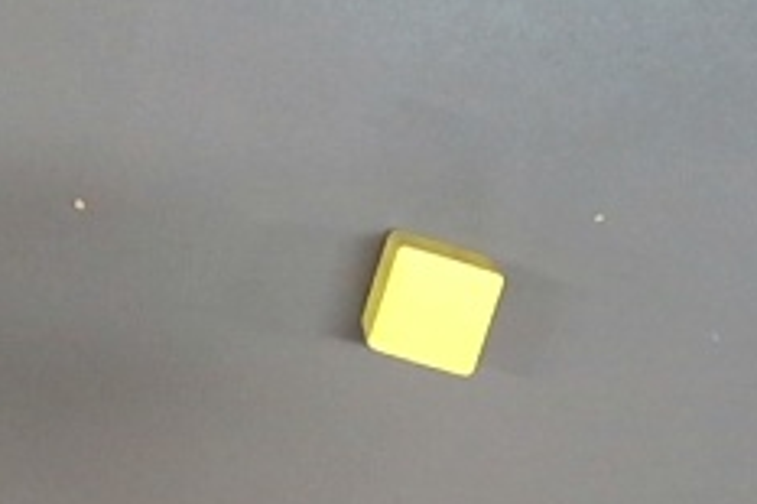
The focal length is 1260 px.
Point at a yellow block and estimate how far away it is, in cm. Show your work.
Pixel: (433, 294)
Opposite edges: (412, 359), (451, 245)
Apparent size = sqrt((451 - 412)^2 + (359 - 245)^2) = 120 px
Physical size ≈ 5.4 cm
Depth = focal length * physical size / apparent size = 1260 * 5.4 / 120 = 56.7 cm
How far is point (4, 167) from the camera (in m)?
0.607
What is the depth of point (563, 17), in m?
0.575
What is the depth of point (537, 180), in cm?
59.2
